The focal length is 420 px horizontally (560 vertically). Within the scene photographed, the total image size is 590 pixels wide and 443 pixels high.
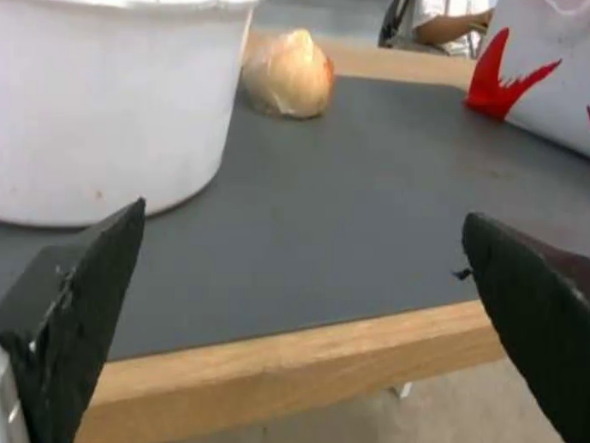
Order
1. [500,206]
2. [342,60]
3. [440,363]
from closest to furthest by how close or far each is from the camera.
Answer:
[440,363] → [500,206] → [342,60]

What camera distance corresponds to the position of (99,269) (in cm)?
9.7

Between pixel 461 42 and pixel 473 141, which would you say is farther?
pixel 461 42

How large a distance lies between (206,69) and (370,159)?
18.7cm

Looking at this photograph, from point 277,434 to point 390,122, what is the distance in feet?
2.707

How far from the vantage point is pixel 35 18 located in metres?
0.152

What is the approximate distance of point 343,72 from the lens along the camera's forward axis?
0.614m

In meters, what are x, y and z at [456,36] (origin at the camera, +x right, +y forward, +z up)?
(0.750, 1.978, 0.646)

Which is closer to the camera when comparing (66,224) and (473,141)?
(66,224)

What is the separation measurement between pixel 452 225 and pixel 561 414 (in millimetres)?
218

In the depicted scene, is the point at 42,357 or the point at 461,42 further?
the point at 461,42

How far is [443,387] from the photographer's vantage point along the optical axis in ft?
4.385

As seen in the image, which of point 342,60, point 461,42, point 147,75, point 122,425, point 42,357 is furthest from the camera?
point 461,42

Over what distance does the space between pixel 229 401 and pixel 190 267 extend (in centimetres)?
5.8

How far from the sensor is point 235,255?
0.726 ft

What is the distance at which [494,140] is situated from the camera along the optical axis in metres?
0.483

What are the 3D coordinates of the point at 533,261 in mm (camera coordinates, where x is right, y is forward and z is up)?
(53, 95, -7)

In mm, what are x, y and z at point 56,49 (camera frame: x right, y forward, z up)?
(-95, 159, 52)

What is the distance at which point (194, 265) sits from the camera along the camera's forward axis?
8.19 inches

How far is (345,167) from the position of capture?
33.9 cm

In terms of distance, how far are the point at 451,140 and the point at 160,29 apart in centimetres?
35.4

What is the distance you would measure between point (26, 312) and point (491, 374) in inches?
61.97

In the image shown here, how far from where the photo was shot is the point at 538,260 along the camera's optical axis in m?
0.094
